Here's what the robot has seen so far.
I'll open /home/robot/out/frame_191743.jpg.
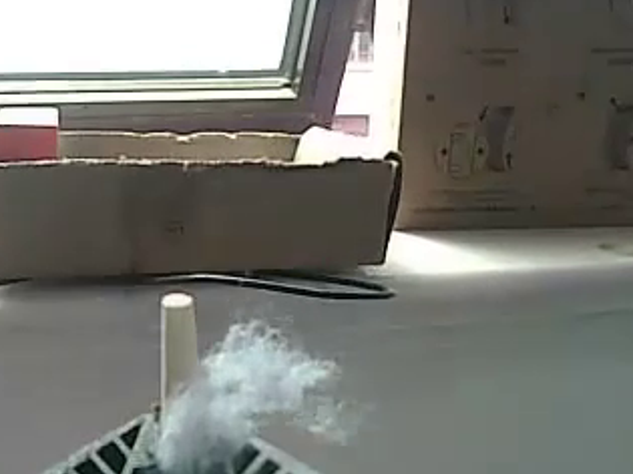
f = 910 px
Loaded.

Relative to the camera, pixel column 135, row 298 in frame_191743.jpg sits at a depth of 37.1 cm.
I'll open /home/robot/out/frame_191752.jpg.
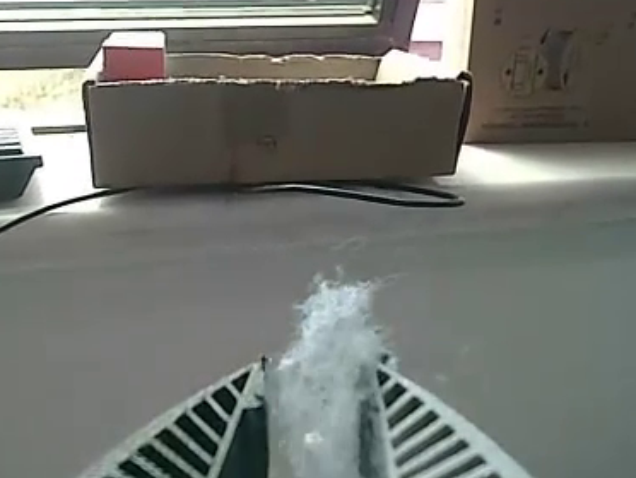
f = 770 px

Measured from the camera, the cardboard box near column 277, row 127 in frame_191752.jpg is 35.9 cm away.
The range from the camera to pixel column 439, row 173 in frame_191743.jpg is 49.5 cm.
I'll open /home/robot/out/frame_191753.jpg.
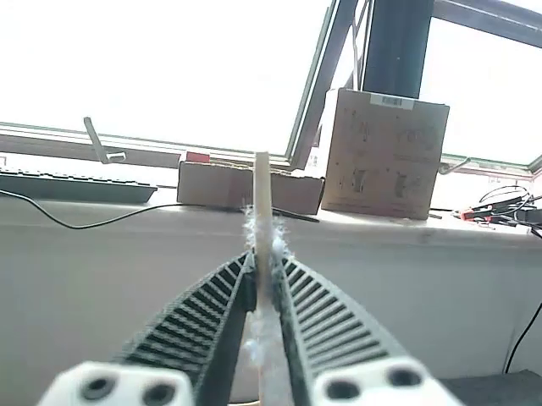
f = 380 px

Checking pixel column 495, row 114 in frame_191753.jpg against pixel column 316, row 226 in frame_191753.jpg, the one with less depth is pixel column 316, row 226 in frame_191753.jpg.
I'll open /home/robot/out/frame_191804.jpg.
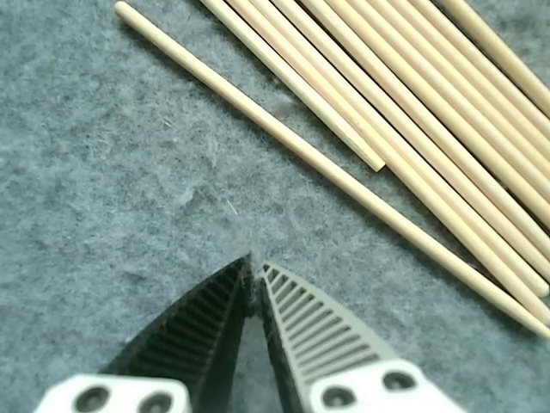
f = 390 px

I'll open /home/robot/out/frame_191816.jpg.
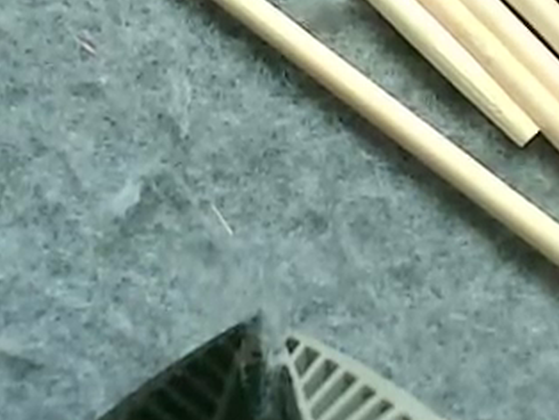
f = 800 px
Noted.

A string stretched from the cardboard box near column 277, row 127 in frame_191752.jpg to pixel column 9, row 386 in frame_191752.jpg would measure 19.0 cm.
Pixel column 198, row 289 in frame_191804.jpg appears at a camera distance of 11.2 cm.
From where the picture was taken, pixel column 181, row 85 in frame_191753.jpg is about 75.3 cm away.
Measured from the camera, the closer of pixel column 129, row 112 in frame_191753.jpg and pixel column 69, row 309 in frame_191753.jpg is pixel column 69, row 309 in frame_191753.jpg.
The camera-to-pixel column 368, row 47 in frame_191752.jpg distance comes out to 74.8 cm.
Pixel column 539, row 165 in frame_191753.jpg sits 117.3 cm from the camera.
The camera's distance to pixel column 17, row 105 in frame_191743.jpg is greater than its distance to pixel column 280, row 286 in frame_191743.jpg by 30.0 cm.
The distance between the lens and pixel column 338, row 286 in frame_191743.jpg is 39.7 cm.
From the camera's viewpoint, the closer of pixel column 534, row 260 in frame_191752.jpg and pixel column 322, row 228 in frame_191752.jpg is pixel column 322, row 228 in frame_191752.jpg.
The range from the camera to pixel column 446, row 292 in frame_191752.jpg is 43.7 cm.
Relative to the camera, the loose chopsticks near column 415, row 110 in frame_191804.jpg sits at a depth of 13.6 cm.
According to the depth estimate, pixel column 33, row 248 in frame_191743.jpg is 35.8 cm from the camera.
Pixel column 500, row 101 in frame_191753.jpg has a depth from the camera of 100.4 cm.
